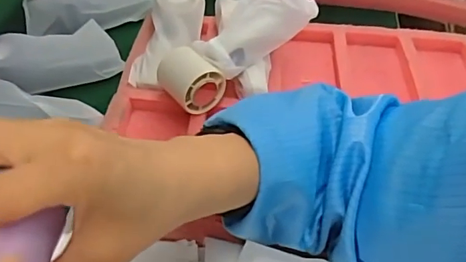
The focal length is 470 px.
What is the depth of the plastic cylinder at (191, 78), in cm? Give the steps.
Edge pixels: (162, 57), (218, 103)
Actual size ≈ 7.9 cm
Size in the image = √((218 − 162)² + (103 − 57)²) = 72 px
Distance = focal length × actual size / size in the image = 470 × 7.9 / 72 = 51.6 cm
